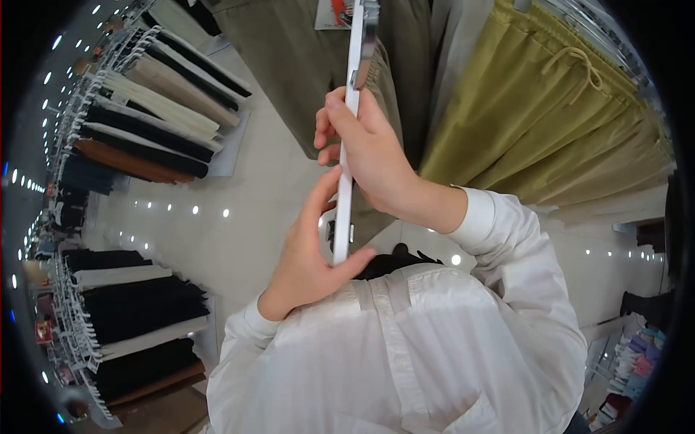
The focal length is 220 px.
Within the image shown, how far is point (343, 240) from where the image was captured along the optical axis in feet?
0.64

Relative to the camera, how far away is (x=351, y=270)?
20.2 cm

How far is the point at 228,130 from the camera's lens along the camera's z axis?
1.49 metres

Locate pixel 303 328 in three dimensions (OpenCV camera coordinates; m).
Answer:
(-0.044, 0.111, 0.217)

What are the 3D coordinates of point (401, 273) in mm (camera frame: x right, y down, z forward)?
(70, 58, 262)

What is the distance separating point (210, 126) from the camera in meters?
1.22

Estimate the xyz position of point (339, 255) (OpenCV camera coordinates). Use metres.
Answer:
(-0.005, 0.026, 0.199)

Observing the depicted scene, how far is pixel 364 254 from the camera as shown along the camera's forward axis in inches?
7.81

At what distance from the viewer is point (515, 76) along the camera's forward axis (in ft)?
0.65

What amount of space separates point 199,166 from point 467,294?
1.55 m

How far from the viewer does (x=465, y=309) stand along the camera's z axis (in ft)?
0.61

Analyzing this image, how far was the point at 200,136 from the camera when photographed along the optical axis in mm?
1129

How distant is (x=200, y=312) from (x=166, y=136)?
1389mm

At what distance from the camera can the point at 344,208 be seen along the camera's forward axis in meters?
0.19
